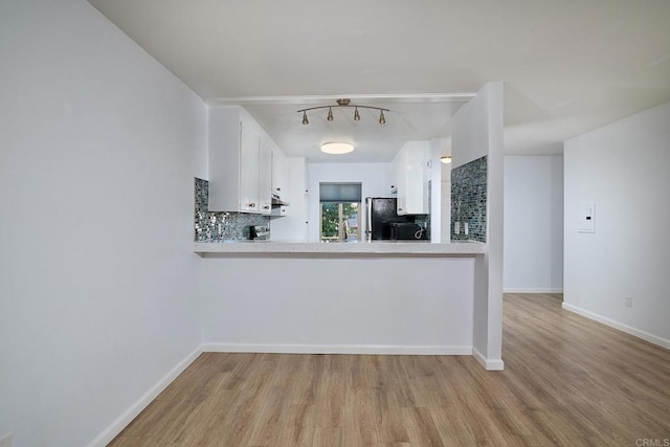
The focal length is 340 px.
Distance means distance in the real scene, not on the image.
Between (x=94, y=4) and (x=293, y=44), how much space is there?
1.04 metres

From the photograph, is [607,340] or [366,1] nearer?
[366,1]

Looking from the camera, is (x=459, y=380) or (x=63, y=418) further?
(x=459, y=380)

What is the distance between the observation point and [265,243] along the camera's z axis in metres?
2.98

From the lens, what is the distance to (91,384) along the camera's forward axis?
175 cm

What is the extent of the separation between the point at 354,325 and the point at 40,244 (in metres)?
2.35

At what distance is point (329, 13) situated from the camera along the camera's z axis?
179 cm

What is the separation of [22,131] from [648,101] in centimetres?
466

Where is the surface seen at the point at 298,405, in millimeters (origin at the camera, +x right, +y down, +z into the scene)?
(-239, 1203, 2223)

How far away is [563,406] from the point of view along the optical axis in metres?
2.22

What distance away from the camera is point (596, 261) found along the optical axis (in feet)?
13.8

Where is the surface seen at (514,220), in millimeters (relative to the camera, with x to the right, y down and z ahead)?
(3022, -53, 5664)

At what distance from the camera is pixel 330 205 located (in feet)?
22.2

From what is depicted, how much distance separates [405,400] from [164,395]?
1674 mm

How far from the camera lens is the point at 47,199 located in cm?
148

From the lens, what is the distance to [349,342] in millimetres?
3096

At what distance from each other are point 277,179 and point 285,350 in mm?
2563

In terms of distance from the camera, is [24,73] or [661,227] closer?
[24,73]

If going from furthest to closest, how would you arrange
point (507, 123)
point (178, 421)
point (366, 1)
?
point (507, 123)
point (178, 421)
point (366, 1)

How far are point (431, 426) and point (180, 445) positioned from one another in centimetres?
143

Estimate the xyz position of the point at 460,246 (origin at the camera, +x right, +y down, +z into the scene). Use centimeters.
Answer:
(106, 19, 285)

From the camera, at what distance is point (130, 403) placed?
208 centimetres

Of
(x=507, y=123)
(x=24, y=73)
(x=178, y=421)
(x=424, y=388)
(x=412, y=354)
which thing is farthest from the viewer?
(x=507, y=123)
